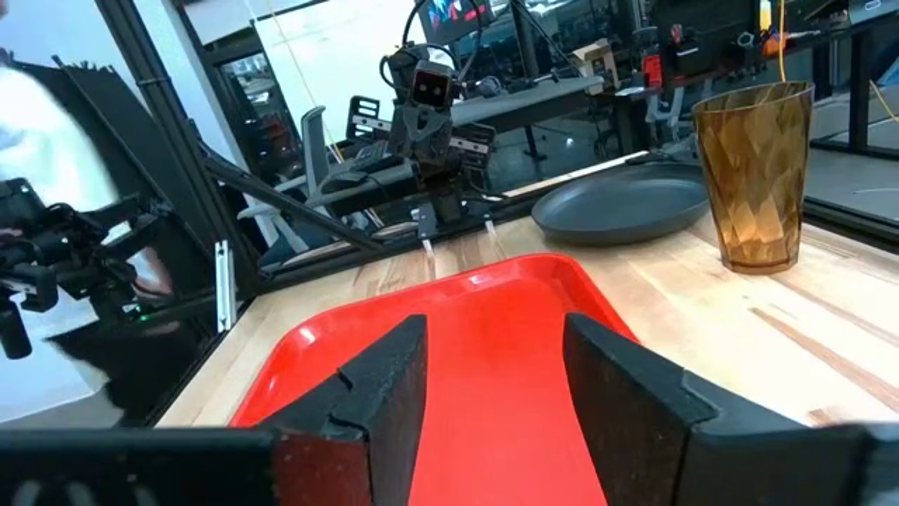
> The cup @ [759, 174] or the plate @ [625, 204]: which one is farther away from the camera?
The plate.
> Tell me the distance between the cup @ [759, 174] and the plate @ [625, 204]. No need to be exact. Don't use digits.
Thirty centimetres.
> wondering how long the cup @ [759, 174] is
No need to be exact. Don't use digits.
Seventeen centimetres.
